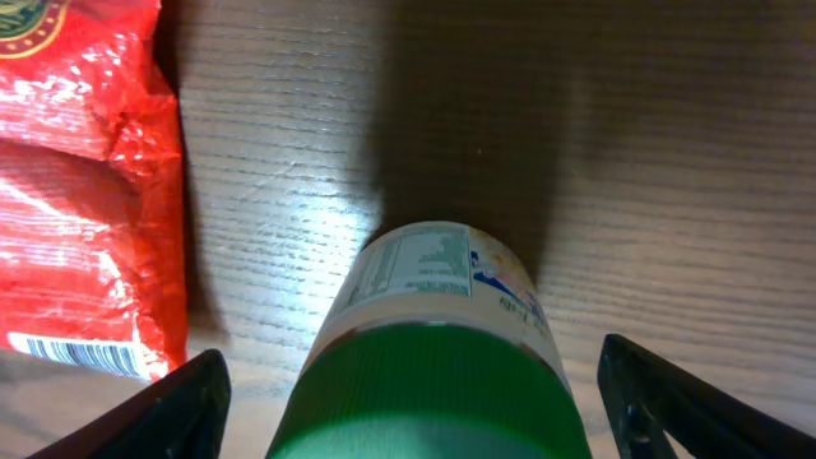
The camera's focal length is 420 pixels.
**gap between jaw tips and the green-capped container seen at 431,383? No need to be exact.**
~3 cm

